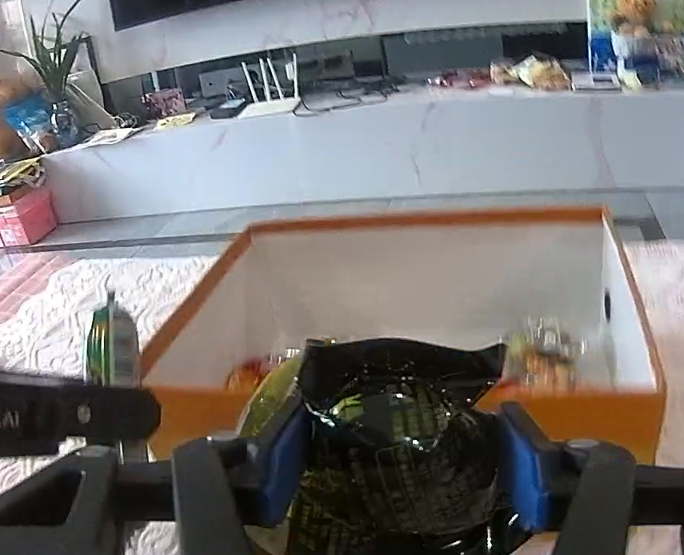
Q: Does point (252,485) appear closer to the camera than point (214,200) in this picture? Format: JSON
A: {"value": true}
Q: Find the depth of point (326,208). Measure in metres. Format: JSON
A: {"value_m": 1.91}
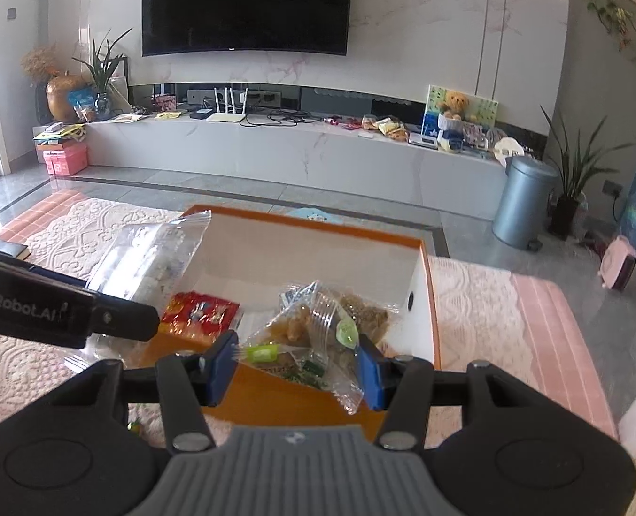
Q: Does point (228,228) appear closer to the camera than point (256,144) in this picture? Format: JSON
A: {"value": true}
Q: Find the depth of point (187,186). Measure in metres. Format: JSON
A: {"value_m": 1.73}
